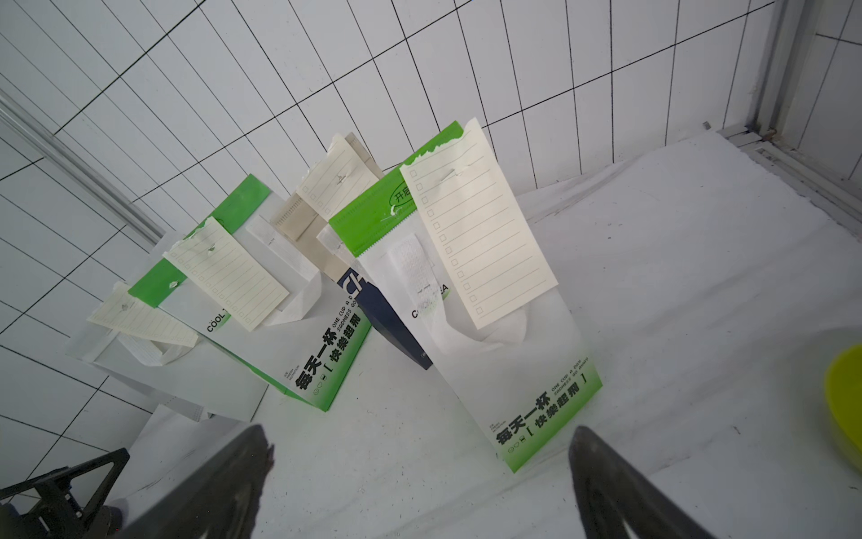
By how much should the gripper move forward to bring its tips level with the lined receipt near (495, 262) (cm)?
15.2 centimeters.

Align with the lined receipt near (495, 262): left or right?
Right.

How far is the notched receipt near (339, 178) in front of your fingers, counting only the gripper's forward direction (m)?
0.254 meters.

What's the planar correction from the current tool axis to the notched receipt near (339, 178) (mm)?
Left: 84 millimeters, up: 27 millimeters.

